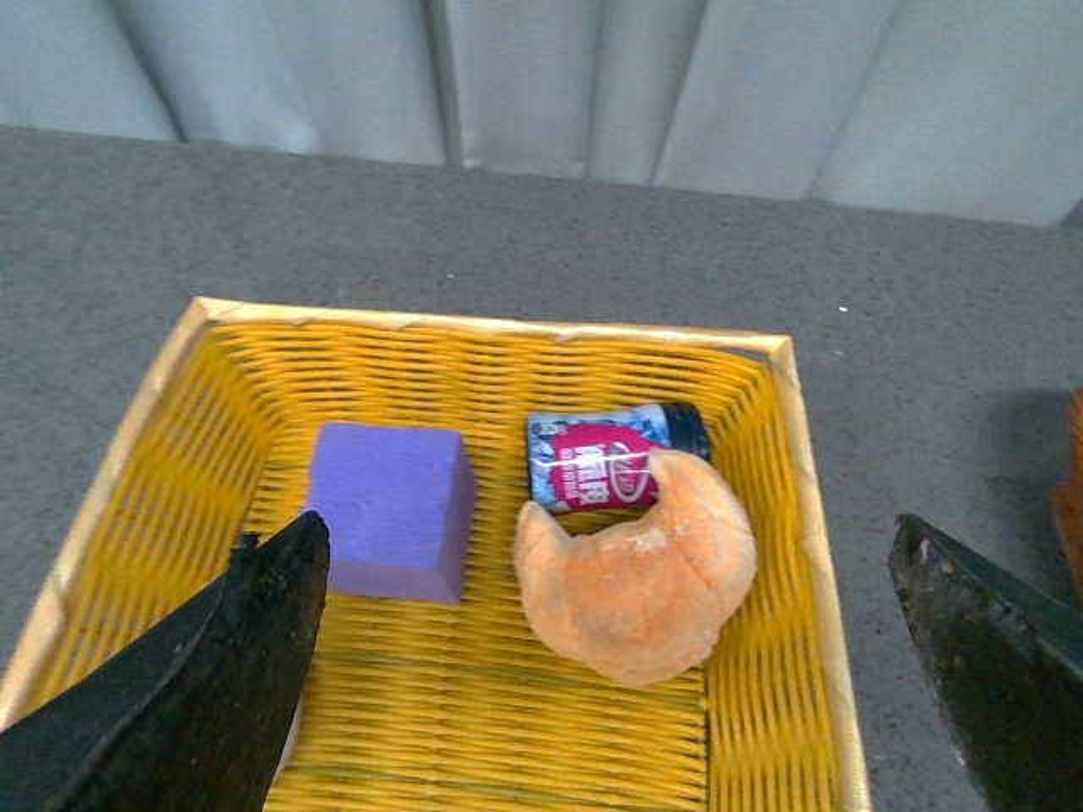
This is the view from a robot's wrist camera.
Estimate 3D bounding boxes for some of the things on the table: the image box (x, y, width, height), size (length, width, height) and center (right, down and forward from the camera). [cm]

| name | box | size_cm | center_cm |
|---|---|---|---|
| brown object | [514, 450, 242, 237] | [8.5, 7.5, 7.3] | [3.6, 7.3, 27.3] |

